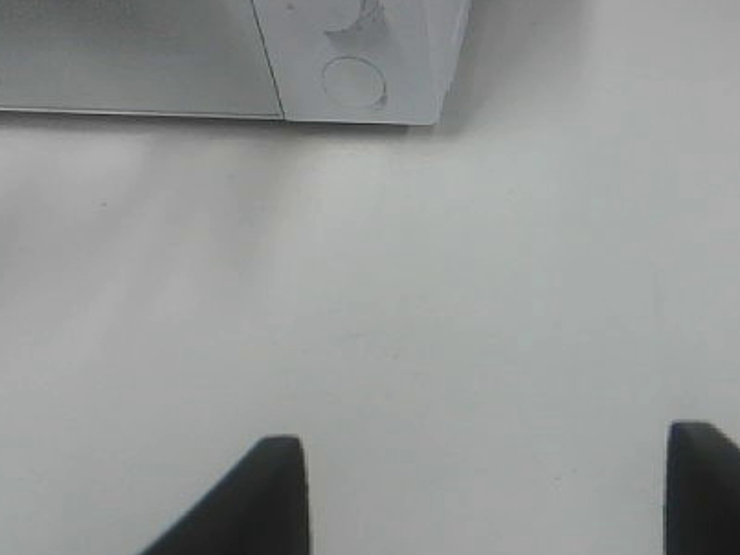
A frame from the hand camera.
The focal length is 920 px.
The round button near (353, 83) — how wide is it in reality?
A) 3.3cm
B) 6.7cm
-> A) 3.3cm
